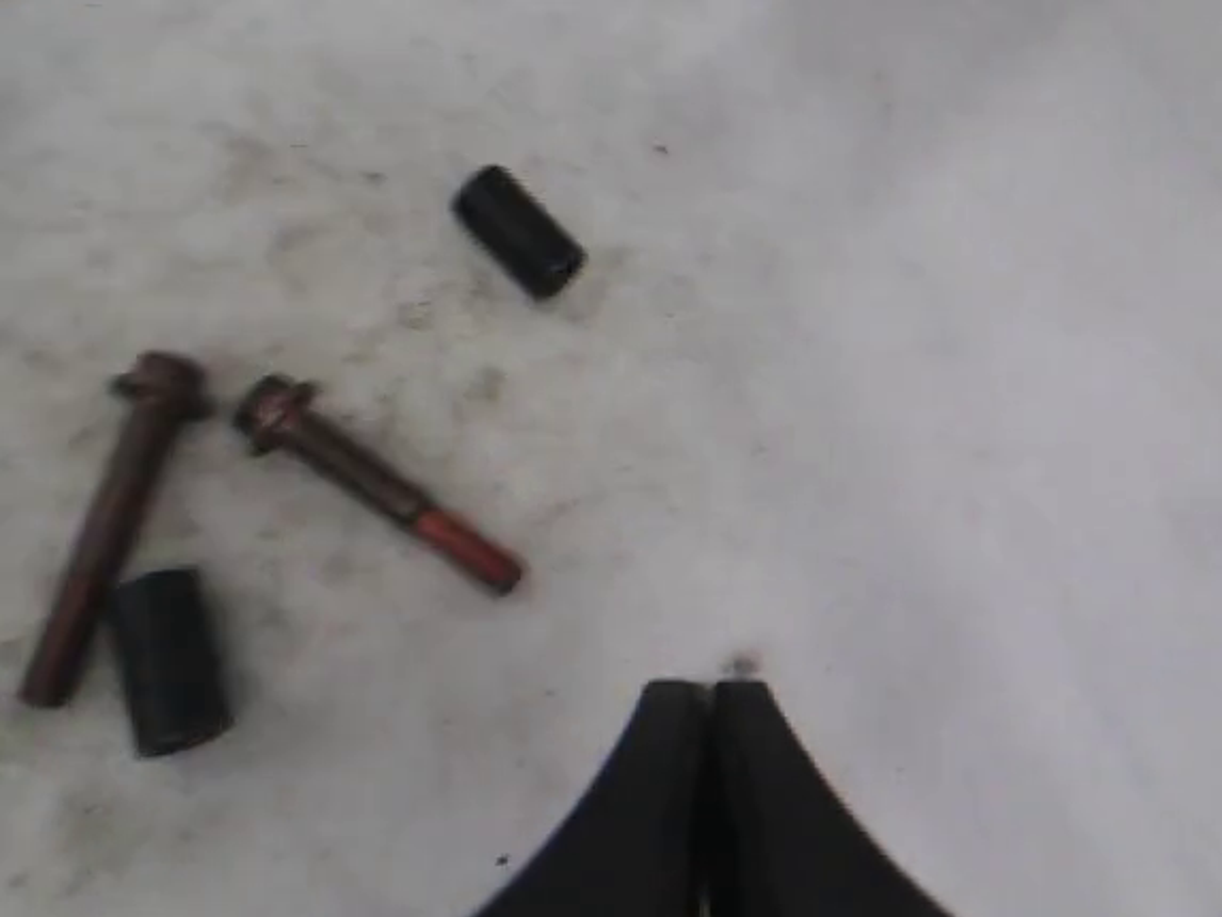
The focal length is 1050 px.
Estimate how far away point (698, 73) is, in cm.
32.6
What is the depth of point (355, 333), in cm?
26.0
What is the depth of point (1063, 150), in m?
0.365
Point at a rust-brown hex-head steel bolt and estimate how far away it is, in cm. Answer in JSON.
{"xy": [163, 384], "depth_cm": 22.5}
